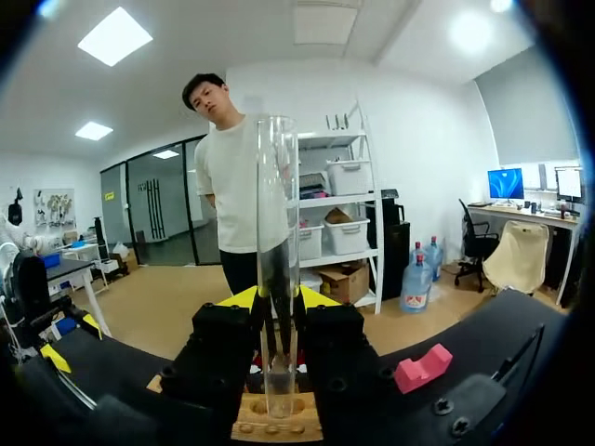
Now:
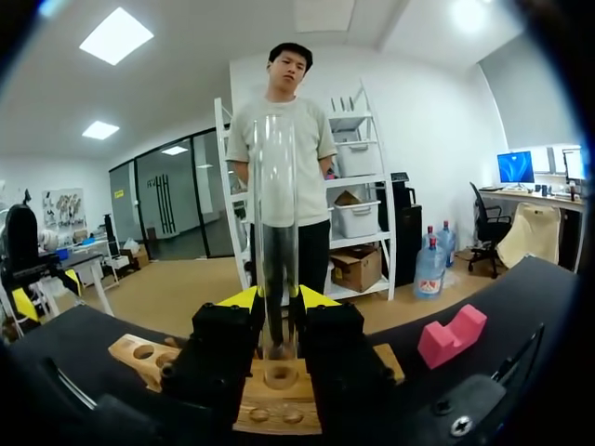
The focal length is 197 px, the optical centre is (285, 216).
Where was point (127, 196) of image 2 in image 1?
[118, 199]
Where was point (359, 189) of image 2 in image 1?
[349, 206]
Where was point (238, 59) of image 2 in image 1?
[235, 67]
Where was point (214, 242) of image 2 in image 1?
[203, 249]
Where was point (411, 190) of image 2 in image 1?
[400, 207]
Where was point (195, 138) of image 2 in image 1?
[187, 144]
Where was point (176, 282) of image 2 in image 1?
[165, 288]
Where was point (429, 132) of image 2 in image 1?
[421, 149]
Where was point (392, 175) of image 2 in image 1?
[382, 191]
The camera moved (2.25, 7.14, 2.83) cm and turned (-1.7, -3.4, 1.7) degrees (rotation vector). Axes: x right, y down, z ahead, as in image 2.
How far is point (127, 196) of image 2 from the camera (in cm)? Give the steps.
Same point in image 1: (118, 199)
Lens distortion: too large to triangulate
Depth by eye ≈ 337.8 cm
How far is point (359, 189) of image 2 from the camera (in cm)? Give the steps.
Same point in image 1: (349, 206)
Lens distortion: small
With the camera's turn undone = (349, 206) rotated by (1.7, 3.4, -1.7) degrees = (362, 198)
Shift in y = 198 - 189 = 9 px, too small to triangulate
Depth by eye ≈ 170.5 cm
